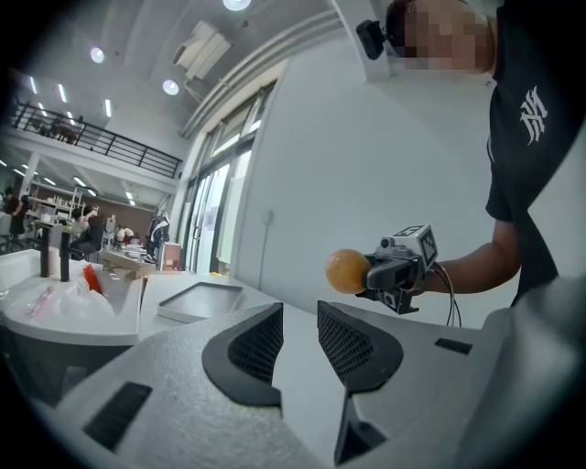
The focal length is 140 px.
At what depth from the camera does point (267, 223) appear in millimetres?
1004

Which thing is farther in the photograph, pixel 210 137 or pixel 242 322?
pixel 210 137

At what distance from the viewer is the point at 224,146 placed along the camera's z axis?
9.347 ft

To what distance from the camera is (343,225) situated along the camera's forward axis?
69.3 centimetres

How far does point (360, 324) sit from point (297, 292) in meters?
0.766

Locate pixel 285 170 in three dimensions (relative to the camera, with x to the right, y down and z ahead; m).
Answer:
(-0.081, -0.481, 0.993)

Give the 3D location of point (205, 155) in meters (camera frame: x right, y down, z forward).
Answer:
(-2.728, -2.385, 3.412)

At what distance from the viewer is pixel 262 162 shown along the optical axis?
1.178 m

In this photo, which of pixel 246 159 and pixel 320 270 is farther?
pixel 246 159

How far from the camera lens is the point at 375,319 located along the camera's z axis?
0.235 ft

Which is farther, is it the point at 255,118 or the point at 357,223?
the point at 255,118

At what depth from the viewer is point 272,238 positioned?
37.62 inches

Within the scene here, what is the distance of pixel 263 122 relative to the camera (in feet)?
4.324

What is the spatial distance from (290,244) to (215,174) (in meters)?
2.627

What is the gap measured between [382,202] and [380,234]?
0.158 metres

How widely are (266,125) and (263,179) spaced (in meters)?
0.767

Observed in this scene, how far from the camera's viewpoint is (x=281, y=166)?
1.026 m

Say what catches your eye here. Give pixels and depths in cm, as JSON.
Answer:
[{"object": "bun", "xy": [346, 271], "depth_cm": 17.3}]
